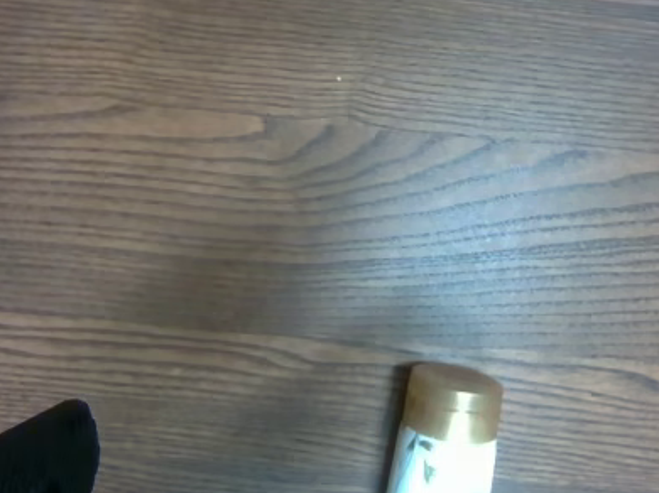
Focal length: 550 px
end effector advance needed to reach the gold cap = 130 millimeters
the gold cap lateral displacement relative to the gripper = right by 36 millimeters
